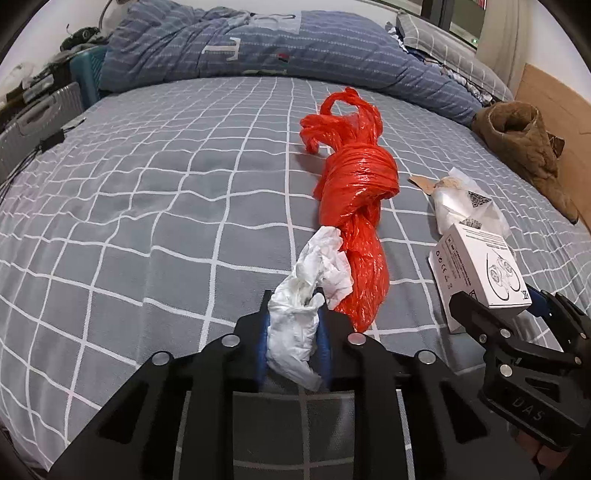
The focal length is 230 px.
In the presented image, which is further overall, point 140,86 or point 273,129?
point 140,86

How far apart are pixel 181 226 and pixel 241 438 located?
0.137 m

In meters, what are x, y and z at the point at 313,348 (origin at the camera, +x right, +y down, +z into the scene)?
(0.008, 0.047, 0.092)

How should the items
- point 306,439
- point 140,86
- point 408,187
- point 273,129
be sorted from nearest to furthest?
point 306,439, point 408,187, point 273,129, point 140,86

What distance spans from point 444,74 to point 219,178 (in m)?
0.979

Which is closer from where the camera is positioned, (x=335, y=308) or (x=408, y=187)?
(x=335, y=308)

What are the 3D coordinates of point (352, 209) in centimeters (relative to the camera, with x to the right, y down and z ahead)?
(3.4, -1.8, 13.3)

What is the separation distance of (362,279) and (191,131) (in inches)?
11.27

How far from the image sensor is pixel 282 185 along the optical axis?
0.193 meters

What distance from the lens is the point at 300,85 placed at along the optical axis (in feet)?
1.824

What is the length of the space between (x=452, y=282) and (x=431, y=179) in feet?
0.564

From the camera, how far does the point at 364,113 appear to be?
0.511 ft

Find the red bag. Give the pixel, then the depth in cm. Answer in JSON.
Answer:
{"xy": [354, 207], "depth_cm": 13.3}

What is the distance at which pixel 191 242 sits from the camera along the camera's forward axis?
0.461 ft

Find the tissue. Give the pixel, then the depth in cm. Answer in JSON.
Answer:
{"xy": [294, 326], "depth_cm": 9.4}

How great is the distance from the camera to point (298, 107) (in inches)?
15.24

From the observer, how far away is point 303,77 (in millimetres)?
627

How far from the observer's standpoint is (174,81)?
573 mm

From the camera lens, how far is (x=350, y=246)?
13.1cm
